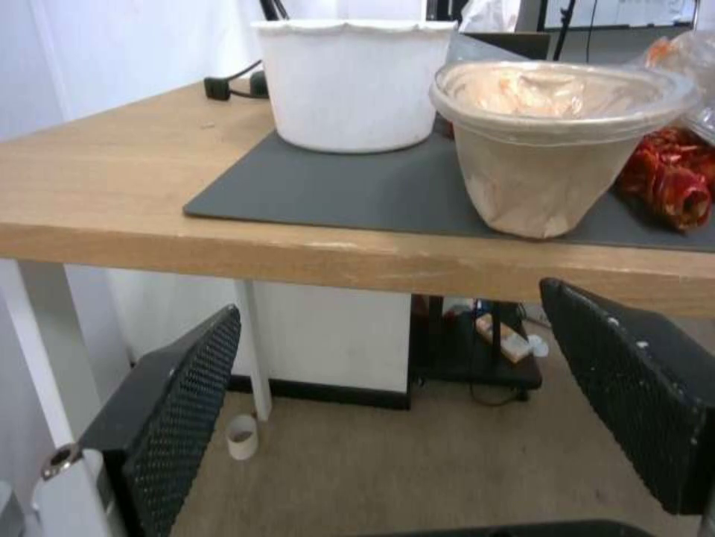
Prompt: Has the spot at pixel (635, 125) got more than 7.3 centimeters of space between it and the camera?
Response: Yes.

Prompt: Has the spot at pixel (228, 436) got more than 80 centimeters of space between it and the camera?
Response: Yes.

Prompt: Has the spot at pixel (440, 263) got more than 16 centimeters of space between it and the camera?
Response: Yes.

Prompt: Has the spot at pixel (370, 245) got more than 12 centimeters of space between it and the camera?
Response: Yes.

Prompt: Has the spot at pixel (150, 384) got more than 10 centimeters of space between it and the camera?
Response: No.

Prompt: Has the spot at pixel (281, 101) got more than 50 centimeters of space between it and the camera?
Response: No.

